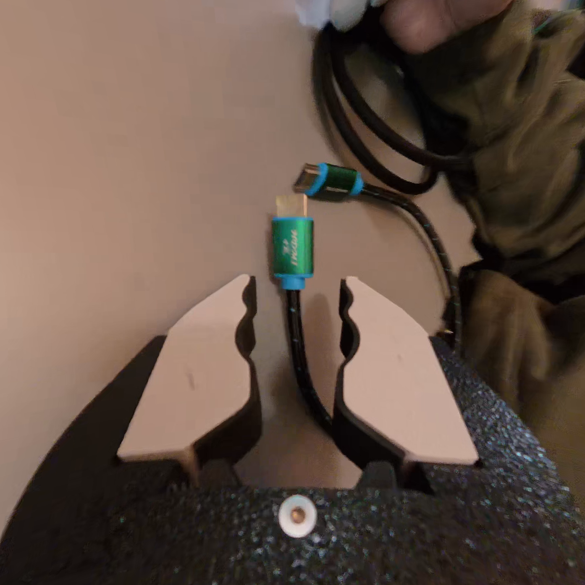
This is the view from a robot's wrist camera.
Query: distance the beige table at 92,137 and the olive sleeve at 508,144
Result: About 26.8 cm
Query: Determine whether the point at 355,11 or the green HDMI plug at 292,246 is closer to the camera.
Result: The green HDMI plug at 292,246
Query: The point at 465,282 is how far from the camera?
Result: About 31.2 cm
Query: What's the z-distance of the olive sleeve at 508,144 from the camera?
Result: About 23.2 cm
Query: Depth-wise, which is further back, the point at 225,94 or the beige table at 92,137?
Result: The point at 225,94
